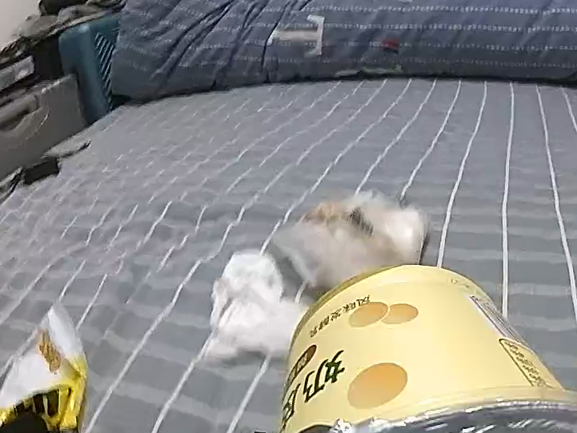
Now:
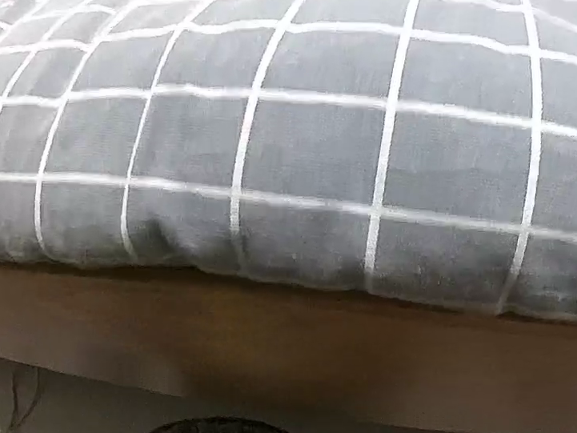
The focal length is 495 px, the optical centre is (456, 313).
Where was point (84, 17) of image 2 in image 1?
[184, 421]
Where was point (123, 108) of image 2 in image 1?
out of view
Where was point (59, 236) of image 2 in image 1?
out of view
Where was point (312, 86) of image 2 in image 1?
out of view
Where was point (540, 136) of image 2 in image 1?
out of view
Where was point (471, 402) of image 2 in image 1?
out of view
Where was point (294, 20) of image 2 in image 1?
out of view
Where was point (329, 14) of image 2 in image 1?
out of view
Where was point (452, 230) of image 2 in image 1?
out of view
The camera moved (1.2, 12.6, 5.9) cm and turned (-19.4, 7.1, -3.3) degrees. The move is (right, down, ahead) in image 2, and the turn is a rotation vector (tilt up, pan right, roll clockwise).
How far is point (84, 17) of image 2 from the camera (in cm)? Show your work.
Match in image 1: (184, 421)
Lens distortion: too large to triangulate
Depth ≈ 16.7 cm
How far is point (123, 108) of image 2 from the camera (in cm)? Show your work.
Match in image 1: out of view, so can't triangulate
Depth ≈ 14.8 cm
